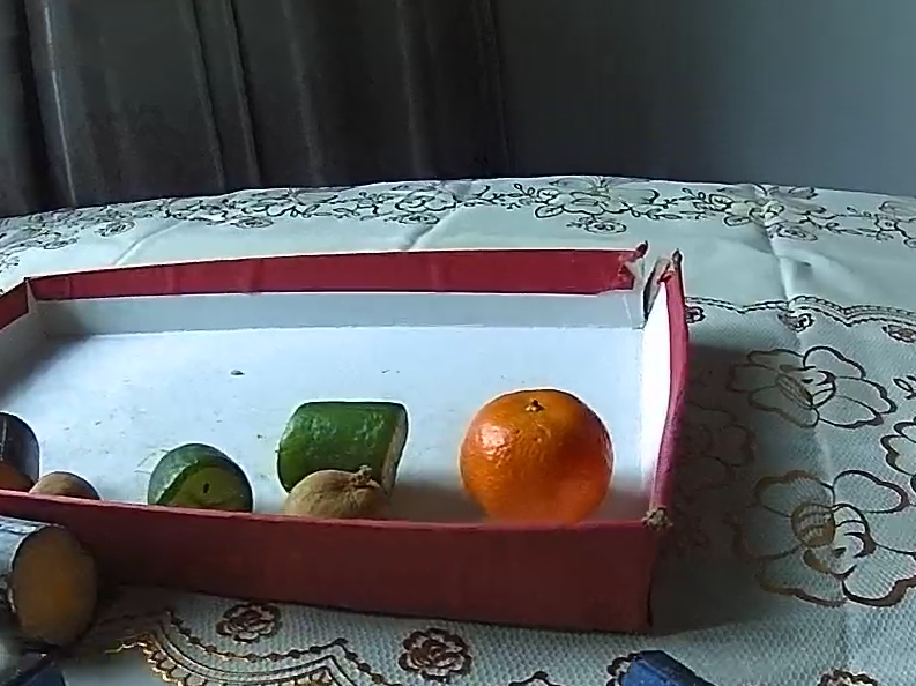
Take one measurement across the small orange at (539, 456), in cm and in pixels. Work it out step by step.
Physical span ≈ 4.4 cm
Edges: (460, 456), (612, 456)
Span in pixels = 612 - 460 = 152 px
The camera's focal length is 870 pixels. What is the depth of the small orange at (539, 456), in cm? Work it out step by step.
Depth = focal length · physical span / span in pixels = 870 · 4.4 / 152 = 25.2 cm
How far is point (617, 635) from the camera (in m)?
0.211
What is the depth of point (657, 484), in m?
0.208
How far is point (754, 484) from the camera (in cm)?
25.5
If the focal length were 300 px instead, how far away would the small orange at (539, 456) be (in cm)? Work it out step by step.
Depth = focal length · physical span / span in pixels = 300 · 4.4 / 152 = 8.7 cm
